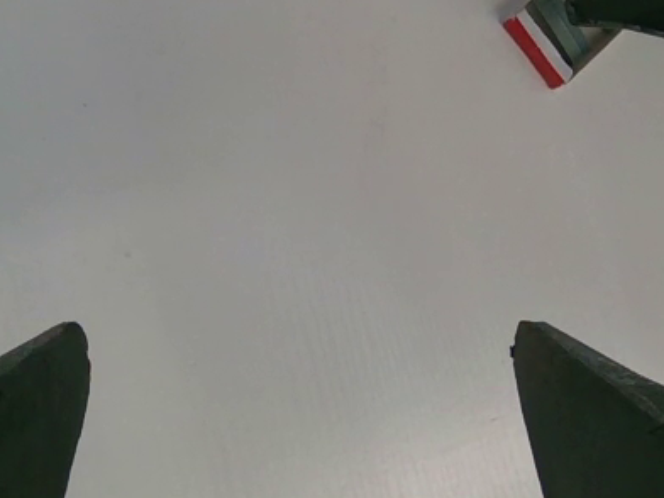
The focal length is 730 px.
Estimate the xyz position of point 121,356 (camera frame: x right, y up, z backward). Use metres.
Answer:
(-0.080, -0.041, -0.275)

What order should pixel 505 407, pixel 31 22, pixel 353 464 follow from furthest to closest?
pixel 505 407, pixel 353 464, pixel 31 22

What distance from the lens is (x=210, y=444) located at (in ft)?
0.928

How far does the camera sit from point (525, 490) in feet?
1.050

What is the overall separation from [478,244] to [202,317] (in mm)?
122

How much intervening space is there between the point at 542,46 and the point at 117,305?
8.24 inches

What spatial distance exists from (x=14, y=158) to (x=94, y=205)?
0.109ft

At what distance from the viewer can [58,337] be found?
133 mm

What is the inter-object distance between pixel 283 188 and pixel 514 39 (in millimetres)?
125

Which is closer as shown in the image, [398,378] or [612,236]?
[398,378]

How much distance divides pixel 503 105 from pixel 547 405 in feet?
0.707

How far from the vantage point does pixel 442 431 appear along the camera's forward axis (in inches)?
12.21

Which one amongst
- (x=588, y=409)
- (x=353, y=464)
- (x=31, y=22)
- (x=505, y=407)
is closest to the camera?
(x=588, y=409)

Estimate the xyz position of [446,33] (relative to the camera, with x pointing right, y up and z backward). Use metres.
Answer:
(0.049, 0.093, -0.317)

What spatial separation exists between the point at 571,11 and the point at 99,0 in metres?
0.194

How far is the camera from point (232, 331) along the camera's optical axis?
0.941ft

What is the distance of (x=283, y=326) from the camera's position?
0.960 feet

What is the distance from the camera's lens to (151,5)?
28.3 cm

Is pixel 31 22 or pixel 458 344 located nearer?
pixel 31 22

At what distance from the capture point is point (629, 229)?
13.37 inches

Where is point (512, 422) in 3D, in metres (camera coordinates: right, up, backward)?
(0.078, -0.076, -0.319)

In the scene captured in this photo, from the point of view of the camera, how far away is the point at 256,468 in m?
0.288

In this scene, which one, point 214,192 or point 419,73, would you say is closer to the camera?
point 214,192
